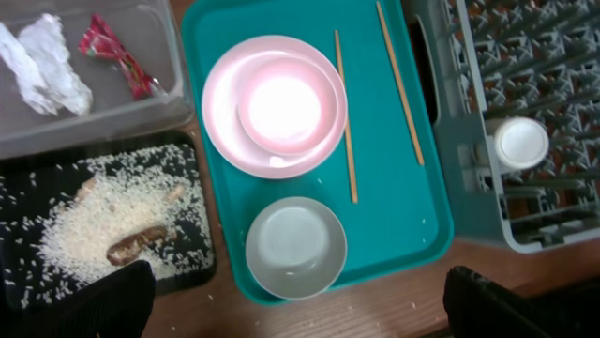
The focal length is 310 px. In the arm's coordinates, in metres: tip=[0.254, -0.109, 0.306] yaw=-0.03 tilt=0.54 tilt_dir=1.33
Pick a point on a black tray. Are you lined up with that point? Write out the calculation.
Black tray: pixel (57, 181)
Spot straight below the gripper: (271, 212)
Error right in the image ≈ -0.267 m
Error up in the image ≈ 0.036 m
Image right, in the arm's axes = (cos(yaw), sin(yaw)) = (cos(-0.03), sin(-0.03)) = (1.000, -0.030)
Image up, in the arm's axes = (-sin(yaw), cos(yaw)) = (0.030, 1.000)
Move = error right * image right + error up * image up = -0.267 * (1.000, -0.030) + 0.036 * (0.030, 1.000) = (-0.266, 0.044) m
Target = tip + move = (0.254, -0.109) + (-0.266, 0.044) = (-0.012, -0.065) m
Length of the move = sqrt((-0.266)^2 + 0.044^2) = 0.270 m
Lined up (within 0.02 m)? 0.270 >= 0.02, so no
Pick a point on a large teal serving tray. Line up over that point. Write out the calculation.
Large teal serving tray: pixel (398, 229)
Spot straight below the gripper: (271, 212)
Error right in the image ≈ 0.176 m
Error up in the image ≈ -0.025 m
Image right, in the arm's axes = (cos(yaw), sin(yaw)) = (cos(-0.03), sin(-0.03)) = (1.000, -0.030)
Image up, in the arm's axes = (-sin(yaw), cos(yaw)) = (0.030, 1.000)
Move = error right * image right + error up * image up = 0.176 * (1.000, -0.030) + (-0.025) * (0.030, 1.000) = (0.175, -0.030) m
Target = tip + move = (0.254, -0.109) + (0.175, -0.030) = (0.429, -0.139) m
Length of the move = sqrt(0.175^2 + (-0.030)^2) = 0.178 m
Lined up before the move (within 0.02 m)? 0.178 >= 0.02, so no
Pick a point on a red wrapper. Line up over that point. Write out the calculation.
Red wrapper: pixel (100, 45)
Spot straight below the gripper: (271, 212)
Error right in the image ≈ -0.210 m
Error up in the image ≈ 0.201 m
Image right, in the arm's axes = (cos(yaw), sin(yaw)) = (cos(-0.03), sin(-0.03)) = (1.000, -0.030)
Image up, in the arm's axes = (-sin(yaw), cos(yaw)) = (0.030, 1.000)
Move = error right * image right + error up * image up = -0.210 * (1.000, -0.030) + 0.201 * (0.030, 1.000) = (-0.204, 0.207) m
Target = tip + move = (0.254, -0.109) + (-0.204, 0.207) = (0.050, 0.098) m
Length of the move = sqrt((-0.204)^2 + 0.207^2) = 0.291 m
Lined up before the move (within 0.02 m)? 0.291 >= 0.02, so no
